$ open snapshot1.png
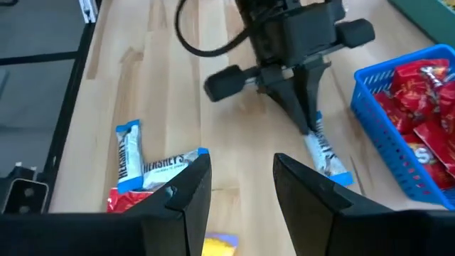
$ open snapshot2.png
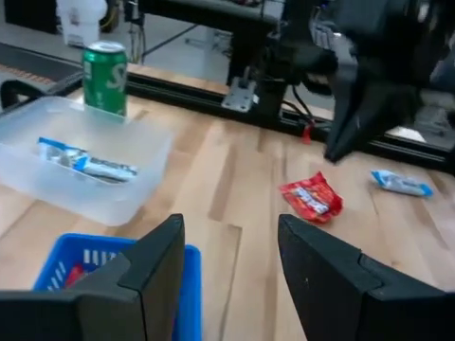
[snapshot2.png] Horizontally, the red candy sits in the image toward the right.
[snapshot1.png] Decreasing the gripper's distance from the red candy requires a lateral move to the right.
